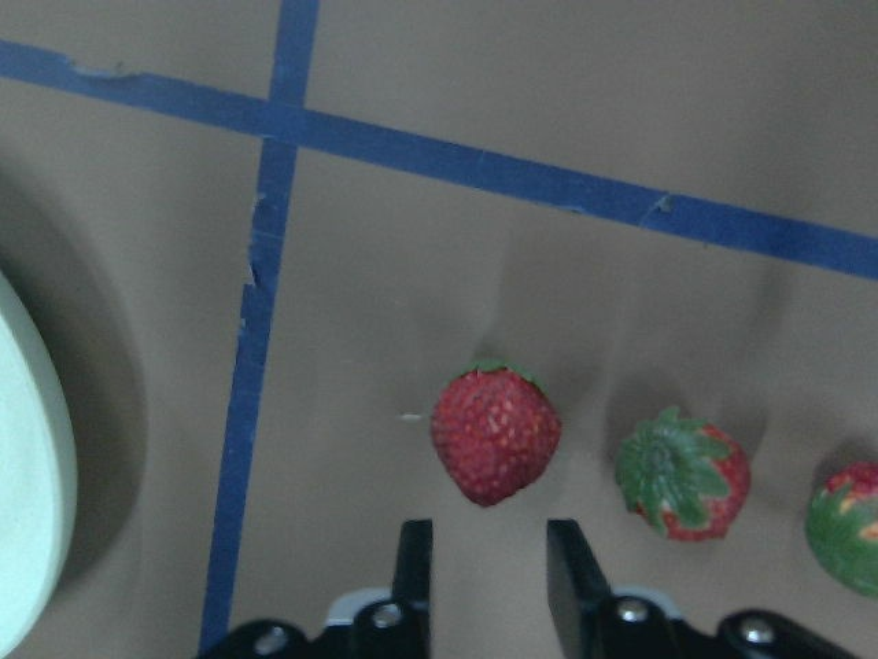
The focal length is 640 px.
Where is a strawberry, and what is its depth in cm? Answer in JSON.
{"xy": [495, 429], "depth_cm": 15.8}
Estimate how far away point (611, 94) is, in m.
0.153
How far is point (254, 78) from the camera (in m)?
0.165
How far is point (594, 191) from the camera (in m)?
0.160
